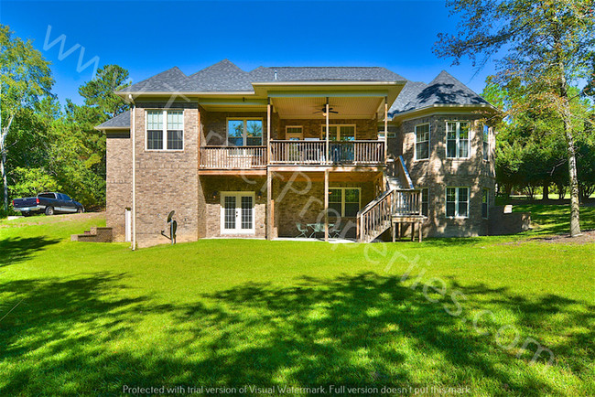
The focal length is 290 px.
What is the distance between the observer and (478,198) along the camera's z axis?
14484 mm

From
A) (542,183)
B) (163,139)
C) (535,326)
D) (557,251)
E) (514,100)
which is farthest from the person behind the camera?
(542,183)

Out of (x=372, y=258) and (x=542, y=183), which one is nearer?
(x=372, y=258)

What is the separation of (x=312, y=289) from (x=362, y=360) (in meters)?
2.62

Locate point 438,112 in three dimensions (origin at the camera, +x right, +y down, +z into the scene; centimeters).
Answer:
(711, -433, 1457)

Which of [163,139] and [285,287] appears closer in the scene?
[285,287]

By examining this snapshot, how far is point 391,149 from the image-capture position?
54.2 ft

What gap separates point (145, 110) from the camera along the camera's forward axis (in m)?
13.9

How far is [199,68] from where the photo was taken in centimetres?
1650

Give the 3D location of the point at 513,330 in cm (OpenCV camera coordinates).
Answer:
(262, 161, 350)

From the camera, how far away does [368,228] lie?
12.4 meters

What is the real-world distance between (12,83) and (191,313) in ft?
103

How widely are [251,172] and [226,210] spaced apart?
278cm

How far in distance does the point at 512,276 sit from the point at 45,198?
1128 inches

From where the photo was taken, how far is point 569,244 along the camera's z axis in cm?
890

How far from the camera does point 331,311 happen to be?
4.33 meters

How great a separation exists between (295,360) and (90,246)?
1375 centimetres

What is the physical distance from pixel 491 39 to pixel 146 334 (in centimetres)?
1501

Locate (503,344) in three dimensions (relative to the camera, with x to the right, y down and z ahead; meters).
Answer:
(2.33, 1.65, 3.24)

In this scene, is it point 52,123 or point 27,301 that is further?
point 52,123

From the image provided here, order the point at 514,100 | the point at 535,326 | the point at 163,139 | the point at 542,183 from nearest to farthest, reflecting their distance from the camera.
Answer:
1. the point at 535,326
2. the point at 514,100
3. the point at 163,139
4. the point at 542,183

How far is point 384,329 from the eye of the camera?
365cm

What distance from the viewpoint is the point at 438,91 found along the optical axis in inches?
600
